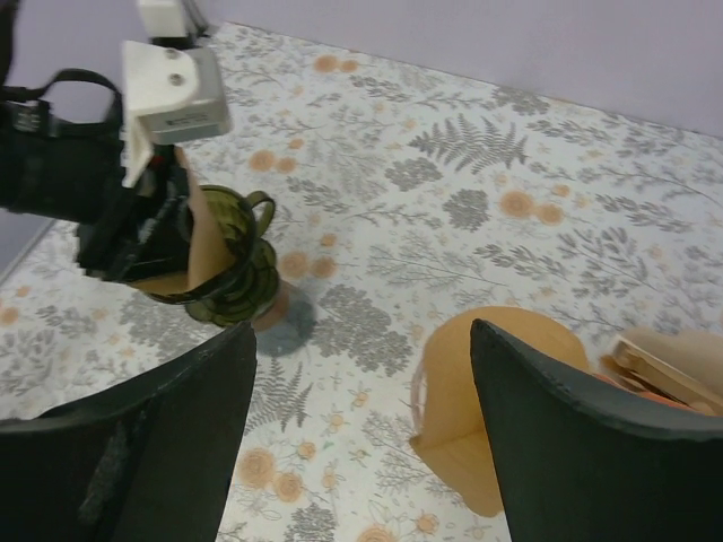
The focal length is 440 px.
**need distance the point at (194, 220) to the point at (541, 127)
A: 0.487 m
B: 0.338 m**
A

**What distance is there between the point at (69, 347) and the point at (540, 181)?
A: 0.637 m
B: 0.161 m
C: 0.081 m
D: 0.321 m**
A

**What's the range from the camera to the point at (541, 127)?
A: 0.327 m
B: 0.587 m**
B

